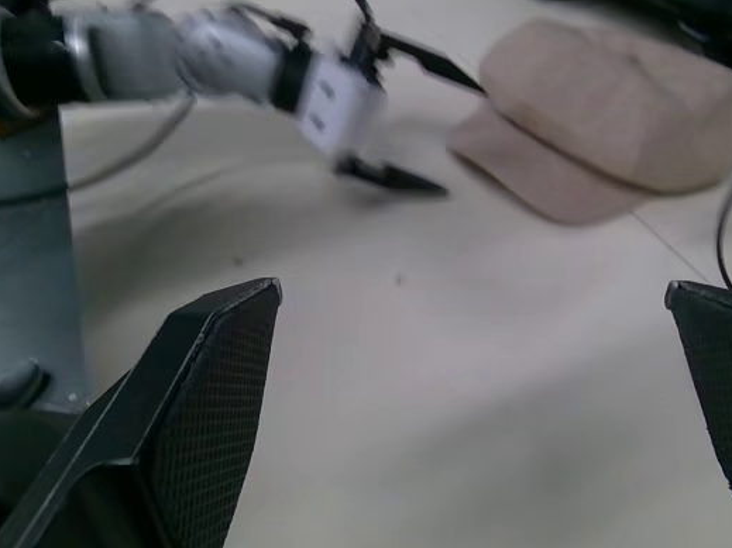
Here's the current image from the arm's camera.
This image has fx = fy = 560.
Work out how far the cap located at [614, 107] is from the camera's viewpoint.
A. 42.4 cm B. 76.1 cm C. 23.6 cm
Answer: A
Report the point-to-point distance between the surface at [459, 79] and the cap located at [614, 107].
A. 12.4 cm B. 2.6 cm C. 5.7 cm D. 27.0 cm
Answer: A
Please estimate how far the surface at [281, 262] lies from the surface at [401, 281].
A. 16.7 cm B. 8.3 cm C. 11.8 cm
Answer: B
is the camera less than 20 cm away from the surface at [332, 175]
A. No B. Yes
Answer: A
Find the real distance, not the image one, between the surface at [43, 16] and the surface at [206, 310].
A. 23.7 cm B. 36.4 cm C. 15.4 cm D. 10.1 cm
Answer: B
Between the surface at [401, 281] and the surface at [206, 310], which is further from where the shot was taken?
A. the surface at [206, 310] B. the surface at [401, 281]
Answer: B
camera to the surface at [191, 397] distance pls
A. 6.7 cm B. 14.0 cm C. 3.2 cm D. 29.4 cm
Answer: A
